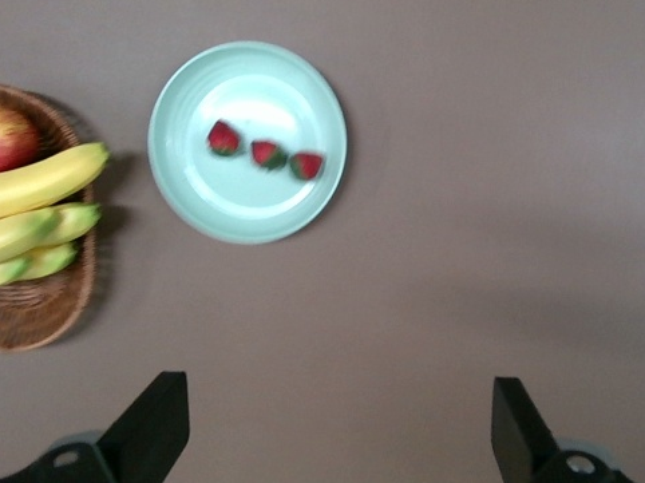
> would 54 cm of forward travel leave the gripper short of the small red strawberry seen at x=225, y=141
No
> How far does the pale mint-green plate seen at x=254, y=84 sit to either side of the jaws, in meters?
0.111 m to the left
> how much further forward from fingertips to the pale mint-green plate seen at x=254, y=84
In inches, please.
About 14.9 in
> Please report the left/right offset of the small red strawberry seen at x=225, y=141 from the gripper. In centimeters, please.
13.6 cm to the left
